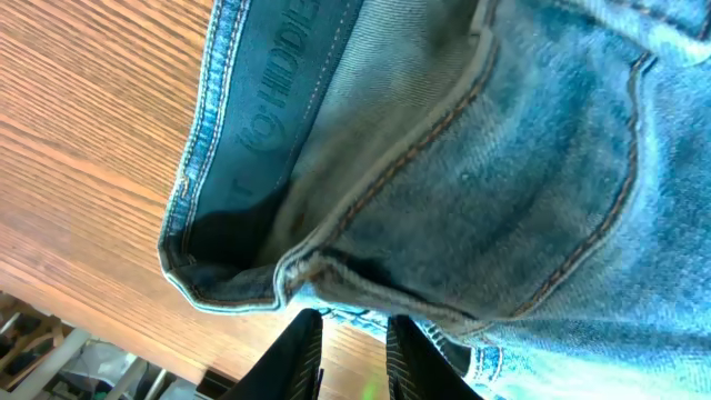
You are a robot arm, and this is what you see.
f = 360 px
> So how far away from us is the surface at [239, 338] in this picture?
25.8 centimetres
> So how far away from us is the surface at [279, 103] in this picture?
12.0 centimetres
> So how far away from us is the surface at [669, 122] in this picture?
9.3 centimetres
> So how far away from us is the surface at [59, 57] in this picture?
14.2 centimetres
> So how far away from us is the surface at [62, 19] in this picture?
13.0 centimetres
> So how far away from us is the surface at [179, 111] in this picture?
14.1 centimetres
